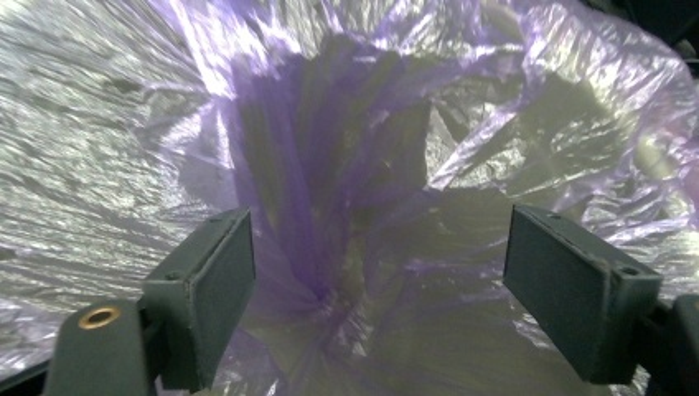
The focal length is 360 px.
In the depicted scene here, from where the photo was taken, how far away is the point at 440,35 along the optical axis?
0.10 m

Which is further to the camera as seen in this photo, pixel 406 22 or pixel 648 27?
pixel 648 27

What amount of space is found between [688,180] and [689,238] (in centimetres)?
1.5

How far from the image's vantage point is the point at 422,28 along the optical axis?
0.331 feet

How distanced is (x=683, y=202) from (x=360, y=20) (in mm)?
100

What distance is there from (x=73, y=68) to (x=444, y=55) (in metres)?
0.11

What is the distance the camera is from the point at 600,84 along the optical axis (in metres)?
0.09

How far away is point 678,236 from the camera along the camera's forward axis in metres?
0.09

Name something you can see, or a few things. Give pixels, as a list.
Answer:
- crumpled purple bag (347, 165)

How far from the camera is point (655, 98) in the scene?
0.09 m

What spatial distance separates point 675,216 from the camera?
95mm

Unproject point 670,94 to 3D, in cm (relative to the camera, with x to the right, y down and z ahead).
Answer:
(8.0, -2.6, 8.9)

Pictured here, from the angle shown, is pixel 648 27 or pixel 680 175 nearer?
pixel 680 175

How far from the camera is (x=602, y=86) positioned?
9.0 cm

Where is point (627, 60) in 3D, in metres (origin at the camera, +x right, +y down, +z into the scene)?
(0.070, -0.034, 0.089)

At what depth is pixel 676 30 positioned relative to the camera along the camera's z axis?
48.62 inches

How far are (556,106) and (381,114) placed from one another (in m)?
0.05
